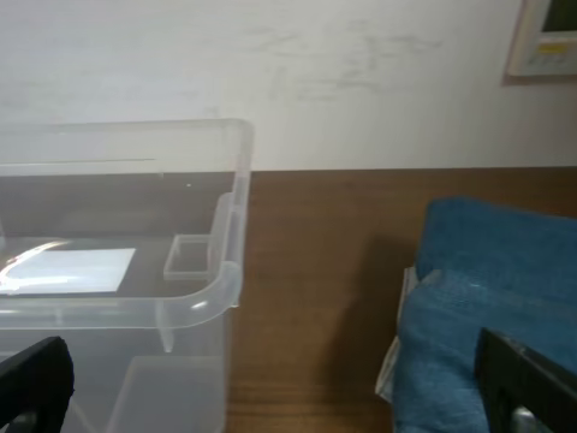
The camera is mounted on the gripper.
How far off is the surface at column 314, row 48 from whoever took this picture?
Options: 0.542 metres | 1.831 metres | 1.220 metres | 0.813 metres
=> 0.542 metres
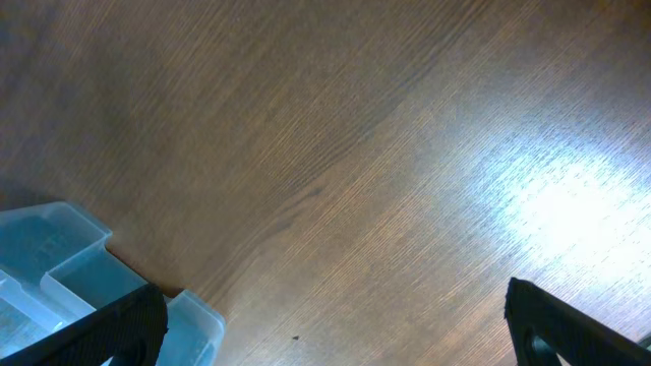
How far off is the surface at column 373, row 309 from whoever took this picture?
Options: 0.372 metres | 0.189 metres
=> 0.372 metres
